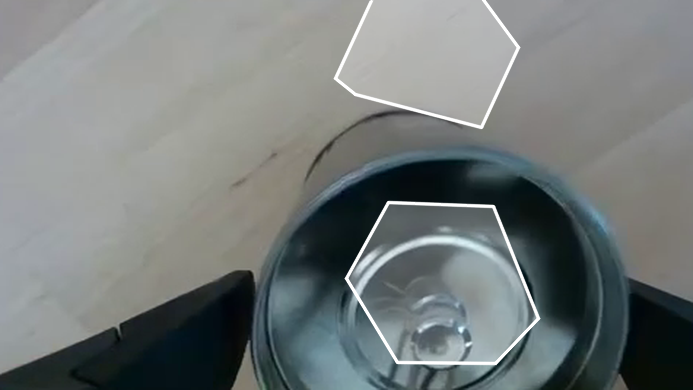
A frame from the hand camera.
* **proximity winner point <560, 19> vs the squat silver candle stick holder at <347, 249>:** The squat silver candle stick holder at <347, 249>.
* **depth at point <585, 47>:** 15.9 cm.
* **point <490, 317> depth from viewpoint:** 9.0 cm.
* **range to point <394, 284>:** 8.9 cm.
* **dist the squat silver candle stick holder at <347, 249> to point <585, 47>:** 12.5 cm.
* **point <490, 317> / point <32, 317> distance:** 18.2 cm.
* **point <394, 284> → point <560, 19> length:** 12.1 cm.
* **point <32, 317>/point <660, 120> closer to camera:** Point <660, 120>.
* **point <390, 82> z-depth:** 16.5 cm.
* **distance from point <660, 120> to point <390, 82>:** 10.0 cm.
